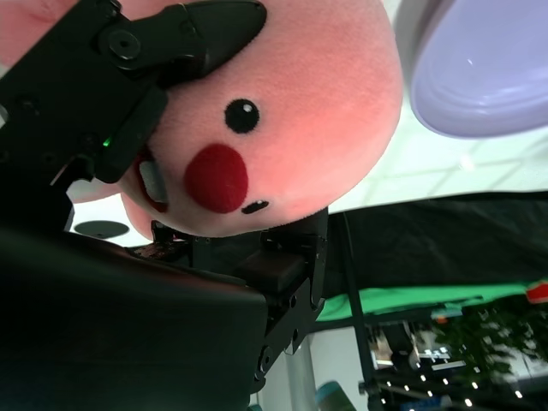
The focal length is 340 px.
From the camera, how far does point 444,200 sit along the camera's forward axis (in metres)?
0.809

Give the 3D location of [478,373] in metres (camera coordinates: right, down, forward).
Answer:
(2.535, 2.083, 4.189)

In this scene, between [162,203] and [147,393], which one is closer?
[147,393]

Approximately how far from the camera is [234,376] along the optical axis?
0.083m

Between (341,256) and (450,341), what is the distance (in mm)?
4440

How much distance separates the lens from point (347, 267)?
0.766 meters

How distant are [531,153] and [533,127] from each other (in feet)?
0.445

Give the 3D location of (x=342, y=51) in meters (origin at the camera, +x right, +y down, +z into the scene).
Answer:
(0.018, -0.042, 0.090)

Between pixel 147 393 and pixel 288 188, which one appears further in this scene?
pixel 288 188

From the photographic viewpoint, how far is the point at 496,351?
163.65 inches

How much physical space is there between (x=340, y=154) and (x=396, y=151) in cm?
25.0

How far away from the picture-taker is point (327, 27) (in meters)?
0.088

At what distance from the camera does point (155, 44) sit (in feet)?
0.233

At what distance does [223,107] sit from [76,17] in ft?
0.114

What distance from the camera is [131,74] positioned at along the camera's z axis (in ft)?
0.232

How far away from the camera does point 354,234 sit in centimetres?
78.2

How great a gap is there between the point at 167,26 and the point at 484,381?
5.437 m

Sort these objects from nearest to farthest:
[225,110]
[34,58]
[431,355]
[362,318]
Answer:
[34,58]
[225,110]
[362,318]
[431,355]

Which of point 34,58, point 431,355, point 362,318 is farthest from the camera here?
point 431,355

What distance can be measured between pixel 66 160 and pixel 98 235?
416 mm

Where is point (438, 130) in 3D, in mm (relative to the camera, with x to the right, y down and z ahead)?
(110, -53, 228)

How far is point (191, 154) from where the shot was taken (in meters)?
0.088

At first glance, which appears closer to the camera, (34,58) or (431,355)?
(34,58)
